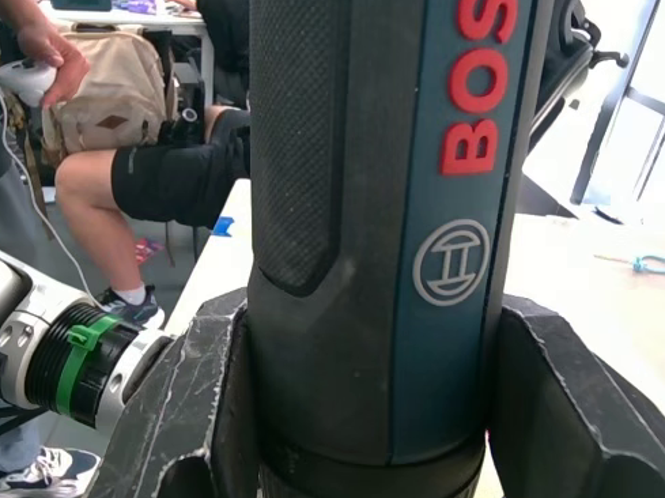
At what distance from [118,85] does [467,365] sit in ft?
4.175

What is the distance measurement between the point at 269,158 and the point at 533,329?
0.134ft

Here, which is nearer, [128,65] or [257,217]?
[257,217]

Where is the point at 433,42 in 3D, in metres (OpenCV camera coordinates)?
(0.010, -0.021, 0.055)

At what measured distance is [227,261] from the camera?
48.9 centimetres

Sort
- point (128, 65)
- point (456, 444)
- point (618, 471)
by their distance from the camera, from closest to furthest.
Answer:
1. point (618, 471)
2. point (456, 444)
3. point (128, 65)

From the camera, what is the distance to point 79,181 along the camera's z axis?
122.9cm

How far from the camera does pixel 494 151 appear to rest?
0.201 ft

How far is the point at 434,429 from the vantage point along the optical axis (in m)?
0.073

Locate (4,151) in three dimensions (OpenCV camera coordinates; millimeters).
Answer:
(-411, -122, 662)

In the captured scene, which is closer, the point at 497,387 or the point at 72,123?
the point at 497,387

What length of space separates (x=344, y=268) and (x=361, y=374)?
0.014 m

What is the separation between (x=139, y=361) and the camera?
261 millimetres

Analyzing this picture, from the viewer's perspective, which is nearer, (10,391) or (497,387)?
(497,387)

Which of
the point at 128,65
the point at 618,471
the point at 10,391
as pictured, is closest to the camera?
the point at 618,471

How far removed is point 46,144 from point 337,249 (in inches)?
55.57

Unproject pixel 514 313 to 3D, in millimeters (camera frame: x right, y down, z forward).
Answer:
(25, 9, 75)

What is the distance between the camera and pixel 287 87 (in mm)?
60

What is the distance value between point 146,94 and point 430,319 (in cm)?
130.6

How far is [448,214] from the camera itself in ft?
0.200

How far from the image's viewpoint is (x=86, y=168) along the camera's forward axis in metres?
1.227

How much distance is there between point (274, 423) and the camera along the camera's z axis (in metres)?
0.079
